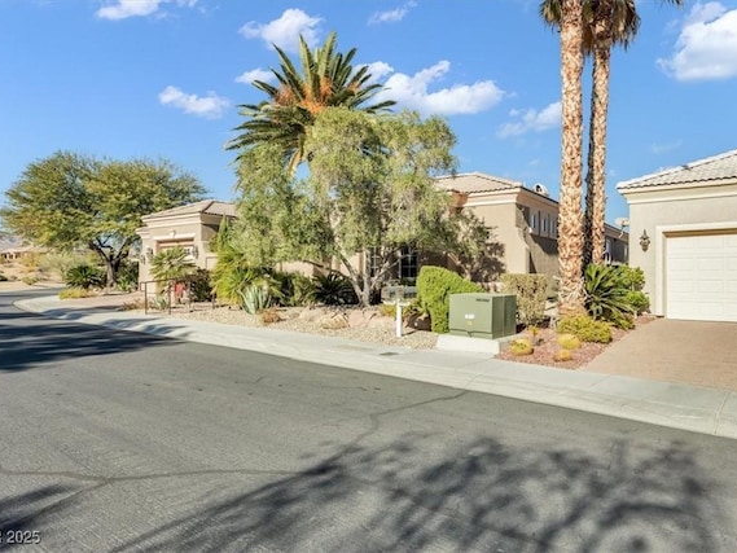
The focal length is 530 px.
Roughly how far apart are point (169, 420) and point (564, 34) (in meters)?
12.6

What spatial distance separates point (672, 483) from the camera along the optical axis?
184 inches

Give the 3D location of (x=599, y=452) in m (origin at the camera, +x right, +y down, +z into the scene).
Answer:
(2.42, 1.85, 5.47)

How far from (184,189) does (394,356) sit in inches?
1296

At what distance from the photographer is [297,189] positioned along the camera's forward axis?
15.0 m

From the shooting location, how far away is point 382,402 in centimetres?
752

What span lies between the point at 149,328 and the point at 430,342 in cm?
912

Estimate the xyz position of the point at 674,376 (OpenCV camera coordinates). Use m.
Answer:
(5.27, 1.72, 8.94)

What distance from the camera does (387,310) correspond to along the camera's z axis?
14.7 meters

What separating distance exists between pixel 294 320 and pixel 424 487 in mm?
12192

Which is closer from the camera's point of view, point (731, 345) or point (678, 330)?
point (731, 345)

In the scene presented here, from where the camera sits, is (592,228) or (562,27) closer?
(562,27)

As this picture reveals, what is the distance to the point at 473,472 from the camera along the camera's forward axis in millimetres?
4894

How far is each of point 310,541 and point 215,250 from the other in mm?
19190

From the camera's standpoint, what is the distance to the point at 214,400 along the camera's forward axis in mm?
7489

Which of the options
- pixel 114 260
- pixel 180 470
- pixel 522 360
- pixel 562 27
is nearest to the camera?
pixel 180 470

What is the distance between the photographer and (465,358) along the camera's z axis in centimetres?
1058

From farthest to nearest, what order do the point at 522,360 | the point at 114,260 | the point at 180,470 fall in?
the point at 114,260 → the point at 522,360 → the point at 180,470

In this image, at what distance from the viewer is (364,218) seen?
1482 centimetres

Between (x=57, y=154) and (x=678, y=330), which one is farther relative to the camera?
(x=57, y=154)

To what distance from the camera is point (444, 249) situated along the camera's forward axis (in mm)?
16116

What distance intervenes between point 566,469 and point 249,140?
22367mm

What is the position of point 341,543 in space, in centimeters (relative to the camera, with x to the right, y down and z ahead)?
(-19, 182, 360)
